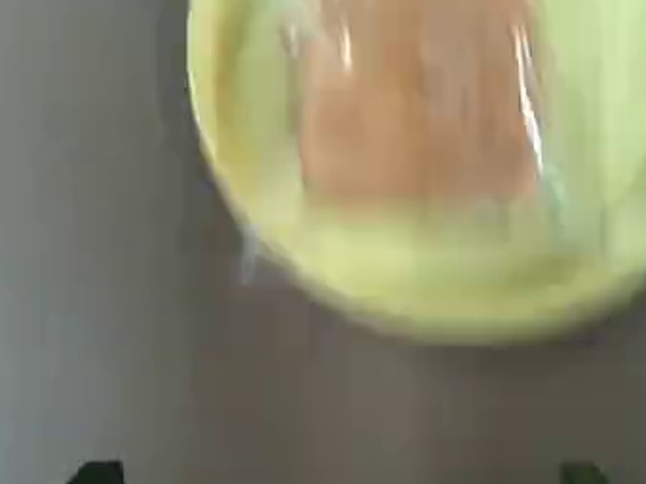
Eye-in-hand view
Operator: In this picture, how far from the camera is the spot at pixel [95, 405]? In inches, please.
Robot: Approximately 11.4 inches.
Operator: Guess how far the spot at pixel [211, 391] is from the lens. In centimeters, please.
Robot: Approximately 28.0 centimeters.
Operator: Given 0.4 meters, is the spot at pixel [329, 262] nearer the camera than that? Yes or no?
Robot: Yes.
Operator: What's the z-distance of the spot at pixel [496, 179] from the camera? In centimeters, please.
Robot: Approximately 25.0 centimeters.
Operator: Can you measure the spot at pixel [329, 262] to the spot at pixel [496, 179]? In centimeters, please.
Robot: Approximately 6.5 centimeters.
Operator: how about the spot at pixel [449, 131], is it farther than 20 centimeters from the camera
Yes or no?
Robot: Yes.
